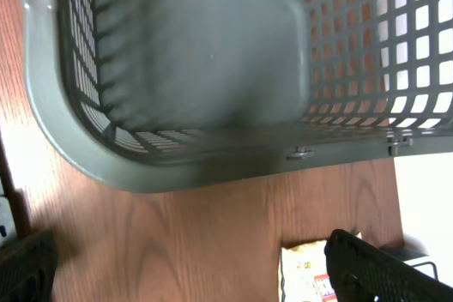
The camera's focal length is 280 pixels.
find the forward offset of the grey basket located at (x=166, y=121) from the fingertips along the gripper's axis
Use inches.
About 12.6 inches.
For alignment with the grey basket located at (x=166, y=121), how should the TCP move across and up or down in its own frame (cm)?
It's 3.3 centimeters left and 7.5 centimeters down.
